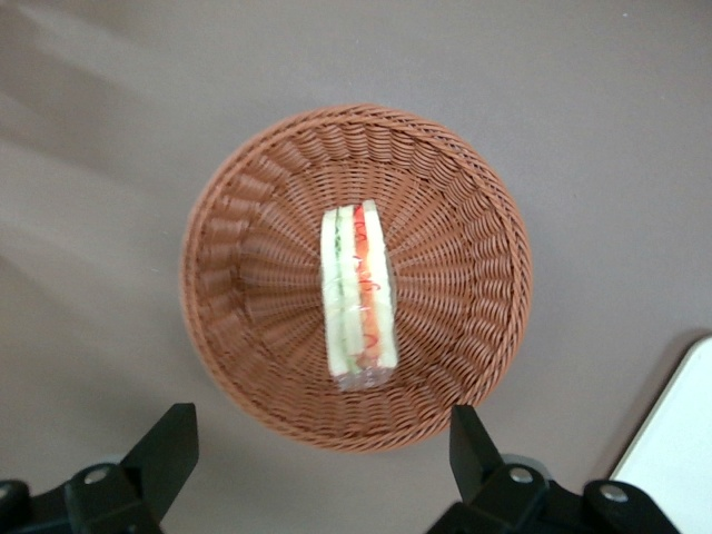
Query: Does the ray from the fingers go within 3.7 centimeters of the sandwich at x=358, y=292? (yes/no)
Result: yes
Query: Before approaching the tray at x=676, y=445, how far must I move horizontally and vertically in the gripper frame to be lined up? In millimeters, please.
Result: right by 326 millimeters / down by 159 millimeters
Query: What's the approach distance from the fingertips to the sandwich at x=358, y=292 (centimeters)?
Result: 15.2 centimeters
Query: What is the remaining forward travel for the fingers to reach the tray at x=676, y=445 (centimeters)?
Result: 23.4 centimeters
